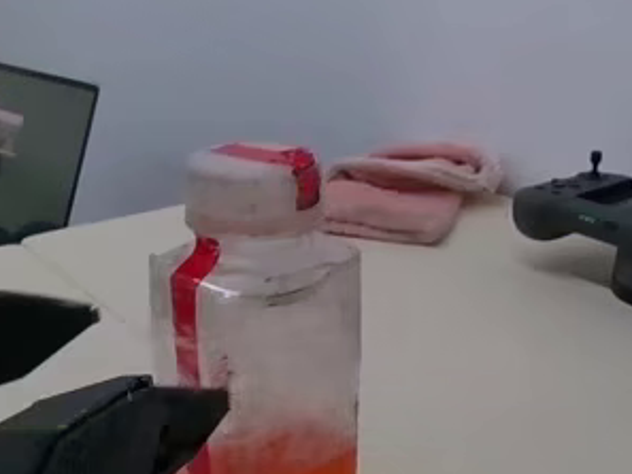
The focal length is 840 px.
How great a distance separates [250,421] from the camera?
0.23 metres

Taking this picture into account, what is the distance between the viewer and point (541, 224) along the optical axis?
0.56m

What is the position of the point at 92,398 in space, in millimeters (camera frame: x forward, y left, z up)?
(88, 23, -17)

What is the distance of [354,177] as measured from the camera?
28.74 inches

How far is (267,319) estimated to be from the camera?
0.22m

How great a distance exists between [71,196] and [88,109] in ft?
0.31

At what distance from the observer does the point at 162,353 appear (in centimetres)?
23.5

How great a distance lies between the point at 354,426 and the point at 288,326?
5.1cm

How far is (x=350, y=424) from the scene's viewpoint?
255mm

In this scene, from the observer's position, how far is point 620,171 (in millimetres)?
653

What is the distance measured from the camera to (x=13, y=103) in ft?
3.35

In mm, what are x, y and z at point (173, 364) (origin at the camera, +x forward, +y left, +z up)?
(231, 39, -35)

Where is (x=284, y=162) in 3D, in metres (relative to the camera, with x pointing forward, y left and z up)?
(0.222, 0.008, 0.019)

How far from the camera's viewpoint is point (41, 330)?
243 millimetres
